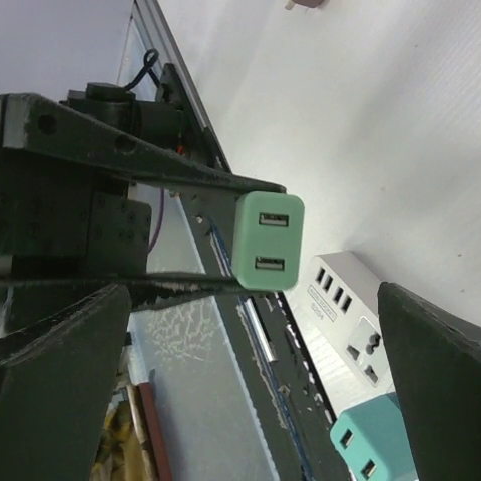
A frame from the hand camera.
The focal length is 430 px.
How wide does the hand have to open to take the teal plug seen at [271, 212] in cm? Roughly 2.7 centimetres.
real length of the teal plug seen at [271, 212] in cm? Roughly 3.9 centimetres.
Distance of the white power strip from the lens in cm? Roughly 29.7 centimetres.
